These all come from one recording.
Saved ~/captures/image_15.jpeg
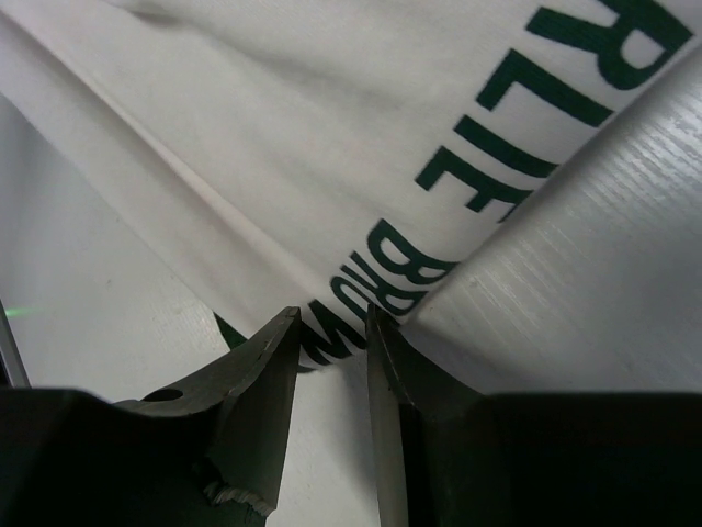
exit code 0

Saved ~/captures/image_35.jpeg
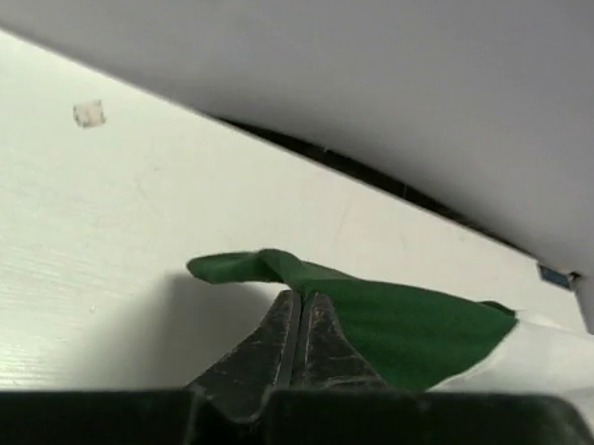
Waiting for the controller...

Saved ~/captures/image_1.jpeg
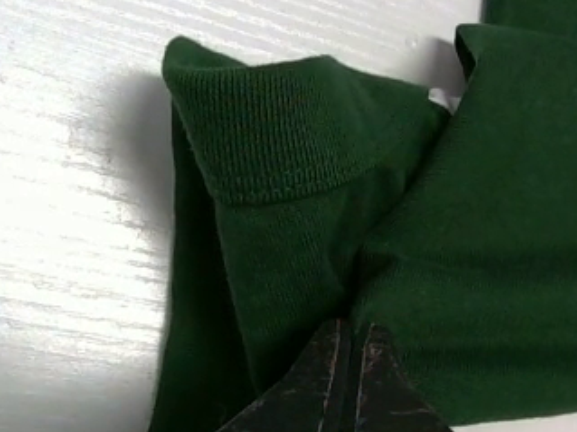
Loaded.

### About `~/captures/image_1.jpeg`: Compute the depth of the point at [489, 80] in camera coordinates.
Roughly 18.6cm.

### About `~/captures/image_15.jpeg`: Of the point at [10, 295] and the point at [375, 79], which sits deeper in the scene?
The point at [10, 295].

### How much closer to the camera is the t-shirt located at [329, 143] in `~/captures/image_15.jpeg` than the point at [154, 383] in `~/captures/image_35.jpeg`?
25.7cm.

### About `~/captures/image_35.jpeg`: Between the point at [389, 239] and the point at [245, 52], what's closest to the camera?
The point at [245, 52].

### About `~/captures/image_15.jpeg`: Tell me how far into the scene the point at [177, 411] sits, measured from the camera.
Roughly 6.1cm.

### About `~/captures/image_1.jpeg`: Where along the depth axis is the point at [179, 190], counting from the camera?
Roughly 17.2cm.

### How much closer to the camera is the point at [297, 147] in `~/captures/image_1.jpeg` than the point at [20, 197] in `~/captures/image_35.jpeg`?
23.8cm.

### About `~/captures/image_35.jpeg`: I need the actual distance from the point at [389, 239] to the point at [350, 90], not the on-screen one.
Roughly 18.2cm.

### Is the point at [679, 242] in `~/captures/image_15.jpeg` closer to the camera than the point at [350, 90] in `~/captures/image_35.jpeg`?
Yes.

